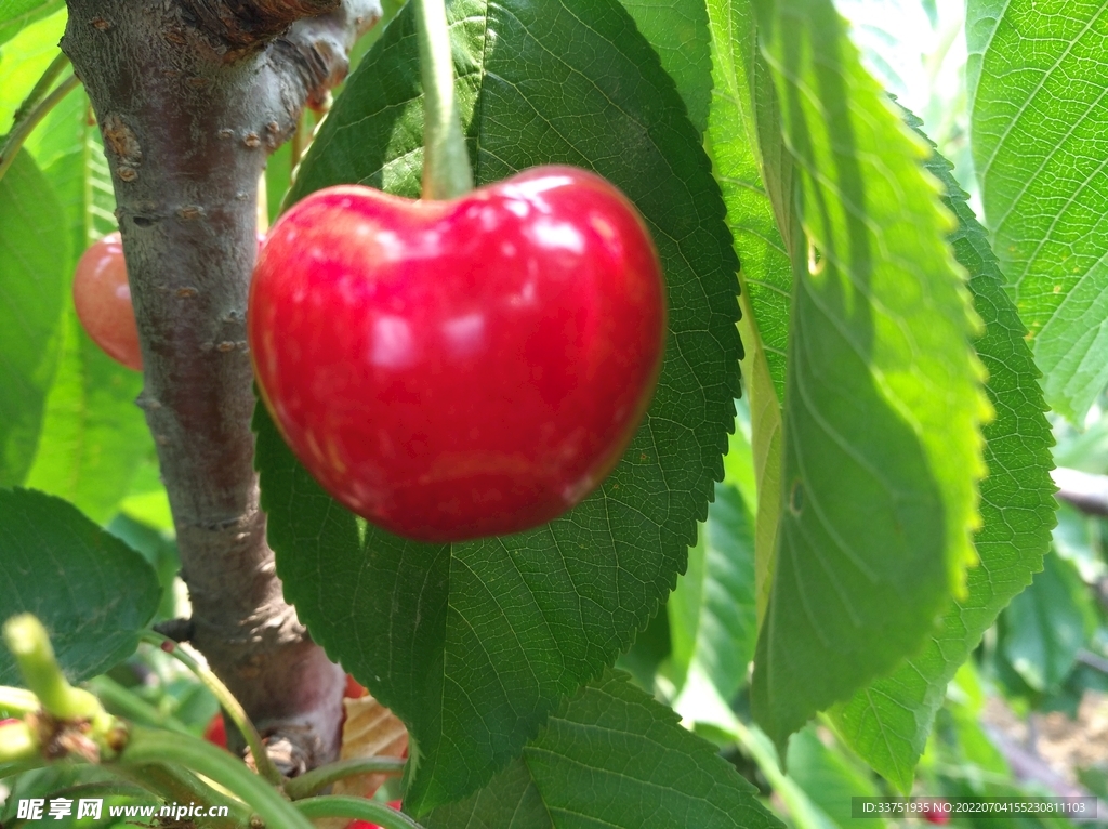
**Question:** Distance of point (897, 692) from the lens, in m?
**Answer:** 0.141 m

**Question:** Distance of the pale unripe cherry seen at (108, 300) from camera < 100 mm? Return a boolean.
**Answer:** false

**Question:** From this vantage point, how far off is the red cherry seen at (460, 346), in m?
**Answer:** 0.096 m

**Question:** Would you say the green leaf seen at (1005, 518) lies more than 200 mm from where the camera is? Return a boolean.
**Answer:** false

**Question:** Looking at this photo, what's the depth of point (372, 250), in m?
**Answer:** 0.099 m

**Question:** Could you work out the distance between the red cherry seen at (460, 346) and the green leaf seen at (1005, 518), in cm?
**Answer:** 6.2 cm

